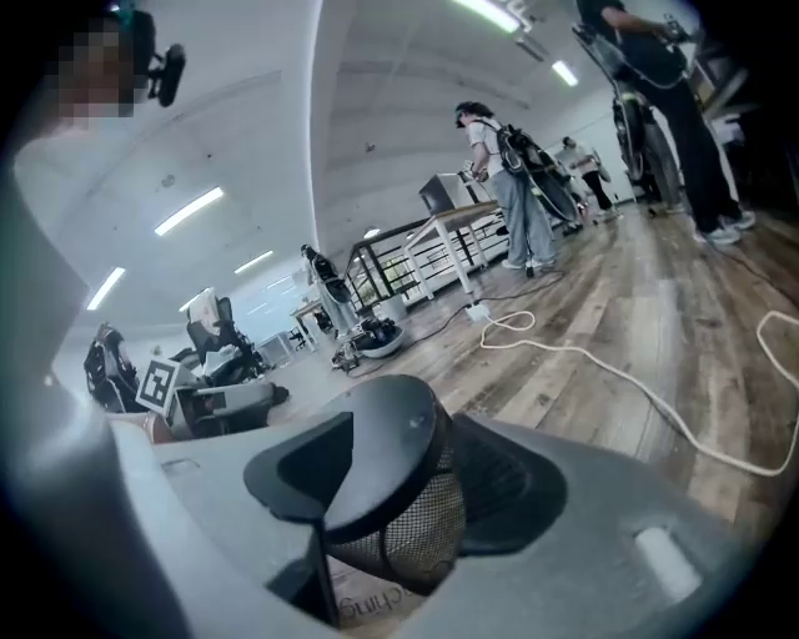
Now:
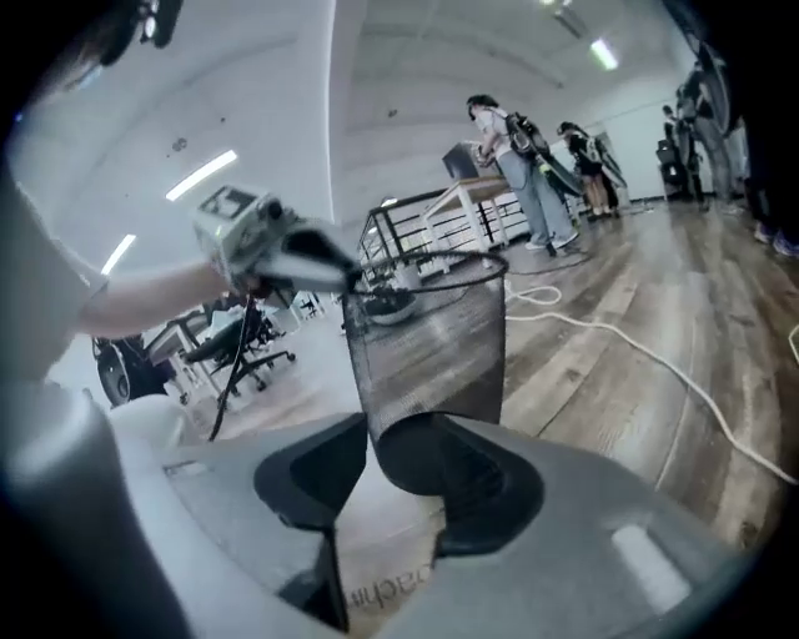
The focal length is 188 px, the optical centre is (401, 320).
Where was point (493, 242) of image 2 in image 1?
[473, 265]
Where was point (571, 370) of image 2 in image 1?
[542, 394]
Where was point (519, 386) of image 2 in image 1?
[496, 413]
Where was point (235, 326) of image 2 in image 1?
[229, 366]
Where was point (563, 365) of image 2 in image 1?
[535, 390]
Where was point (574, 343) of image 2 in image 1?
[546, 368]
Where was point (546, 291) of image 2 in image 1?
[521, 316]
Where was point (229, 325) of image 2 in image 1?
[223, 364]
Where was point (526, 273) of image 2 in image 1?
[504, 298]
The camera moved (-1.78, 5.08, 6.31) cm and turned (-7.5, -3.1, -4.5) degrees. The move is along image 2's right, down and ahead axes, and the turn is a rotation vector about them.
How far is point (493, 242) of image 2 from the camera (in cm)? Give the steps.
Same point in image 1: (473, 265)
Lens distortion: too large to triangulate
Estimated depth ≈ 252.1 cm
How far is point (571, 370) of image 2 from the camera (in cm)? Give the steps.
Same point in image 1: (542, 394)
Lens distortion: too large to triangulate
Estimated depth ≈ 31.4 cm
